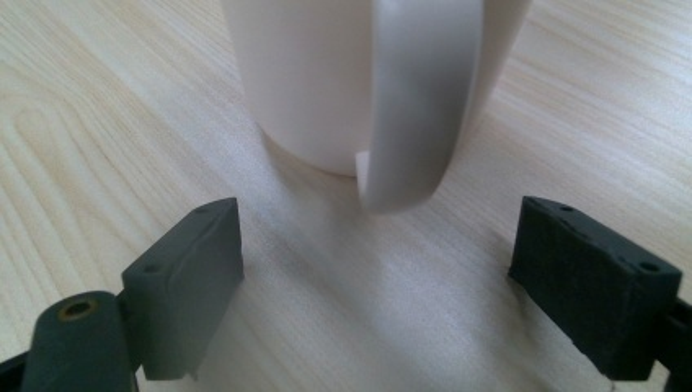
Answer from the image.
the spot at pixel (198, 329)/the spot at pixel (658, 162) farther from lens: The spot at pixel (658, 162)
the spot at pixel (537, 252) camera distance: 3 in
farther object (the spot at pixel (111, 165) | the spot at pixel (526, 353)): The spot at pixel (111, 165)
